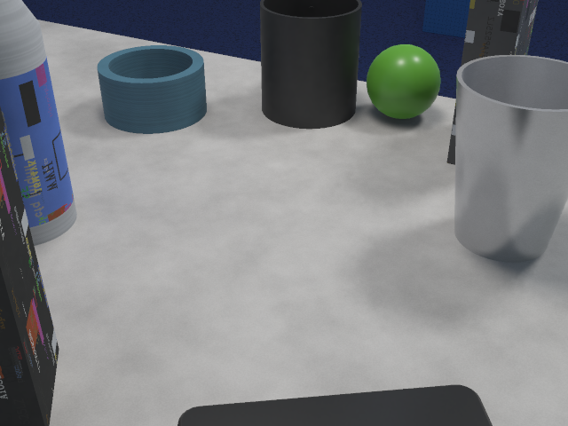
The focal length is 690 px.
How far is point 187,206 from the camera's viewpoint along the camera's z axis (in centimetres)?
51.2

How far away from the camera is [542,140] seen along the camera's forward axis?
393 mm

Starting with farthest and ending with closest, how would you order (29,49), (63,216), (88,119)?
(88,119) → (63,216) → (29,49)

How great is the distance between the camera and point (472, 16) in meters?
0.500

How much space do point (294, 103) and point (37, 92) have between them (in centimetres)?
24.6

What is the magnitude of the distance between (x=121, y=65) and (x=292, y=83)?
0.558 ft

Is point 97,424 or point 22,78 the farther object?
point 22,78

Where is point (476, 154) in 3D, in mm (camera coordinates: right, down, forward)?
(117, -36, 420)

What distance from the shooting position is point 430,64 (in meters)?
0.603

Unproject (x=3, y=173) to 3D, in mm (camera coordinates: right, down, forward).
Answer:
(-122, -17, 300)

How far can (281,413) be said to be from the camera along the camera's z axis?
13.26 inches

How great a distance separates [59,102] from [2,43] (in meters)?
0.279

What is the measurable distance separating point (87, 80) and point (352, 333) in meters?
0.455

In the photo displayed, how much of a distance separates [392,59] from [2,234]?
40.5 cm

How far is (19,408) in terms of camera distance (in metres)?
0.321

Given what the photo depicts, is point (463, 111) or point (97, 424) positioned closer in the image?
point (97, 424)

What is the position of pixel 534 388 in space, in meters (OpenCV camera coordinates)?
(0.132, 0.092, 0.361)

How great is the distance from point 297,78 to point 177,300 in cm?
25.7

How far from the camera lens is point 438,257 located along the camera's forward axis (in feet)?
1.502

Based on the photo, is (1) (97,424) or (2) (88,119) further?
(2) (88,119)

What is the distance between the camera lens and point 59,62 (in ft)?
2.502

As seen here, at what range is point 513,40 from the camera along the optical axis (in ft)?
1.624

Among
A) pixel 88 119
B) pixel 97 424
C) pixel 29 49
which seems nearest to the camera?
pixel 97 424
